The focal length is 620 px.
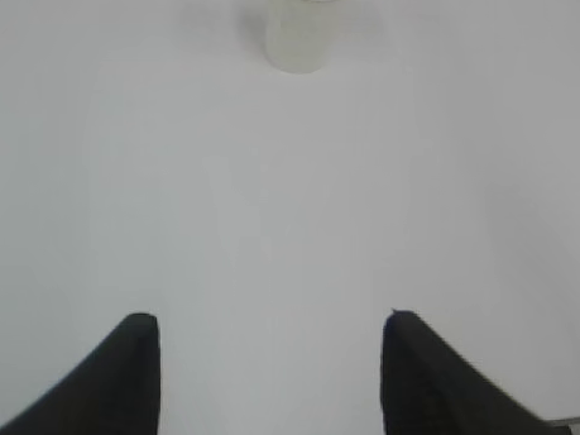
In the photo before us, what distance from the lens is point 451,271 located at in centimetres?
41.2

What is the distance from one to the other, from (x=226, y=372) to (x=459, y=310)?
0.495ft

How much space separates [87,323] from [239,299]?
8.8 centimetres

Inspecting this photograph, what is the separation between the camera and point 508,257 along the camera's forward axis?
0.43m

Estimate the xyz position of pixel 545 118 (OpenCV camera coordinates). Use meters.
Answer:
(0.205, -0.080, 0.512)

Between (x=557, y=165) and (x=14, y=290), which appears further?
(x=557, y=165)

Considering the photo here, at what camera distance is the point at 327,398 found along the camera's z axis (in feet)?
1.15

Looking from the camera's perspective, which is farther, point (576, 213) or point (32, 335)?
point (576, 213)

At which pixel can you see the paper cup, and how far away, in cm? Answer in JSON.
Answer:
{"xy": [310, 1], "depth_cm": 44.3}

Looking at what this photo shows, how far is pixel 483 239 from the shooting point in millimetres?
431

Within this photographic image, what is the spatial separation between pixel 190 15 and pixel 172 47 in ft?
0.14

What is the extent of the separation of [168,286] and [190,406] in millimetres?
73

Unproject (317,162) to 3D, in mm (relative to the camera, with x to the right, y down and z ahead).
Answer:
(20, -40, 449)

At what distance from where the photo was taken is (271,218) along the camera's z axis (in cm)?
41.4

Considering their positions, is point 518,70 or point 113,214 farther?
point 518,70

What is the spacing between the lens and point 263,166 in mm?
439

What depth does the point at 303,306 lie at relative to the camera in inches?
14.97

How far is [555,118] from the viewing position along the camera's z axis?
0.51m
